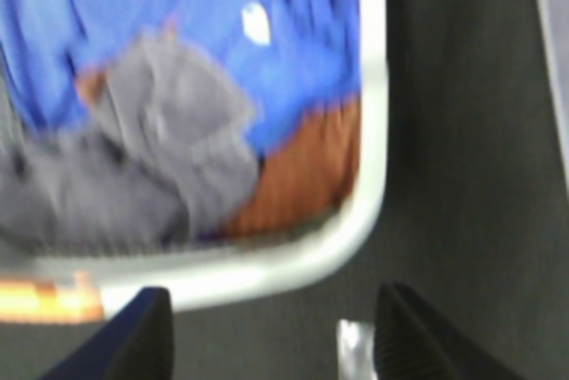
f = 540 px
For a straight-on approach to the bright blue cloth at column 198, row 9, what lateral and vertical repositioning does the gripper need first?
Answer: 41 millimetres to the left and 53 millimetres up.
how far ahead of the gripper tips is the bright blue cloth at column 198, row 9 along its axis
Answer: 248 millimetres.
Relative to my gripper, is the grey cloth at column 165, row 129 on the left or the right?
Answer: Left.
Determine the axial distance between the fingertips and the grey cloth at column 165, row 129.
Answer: 222 millimetres.
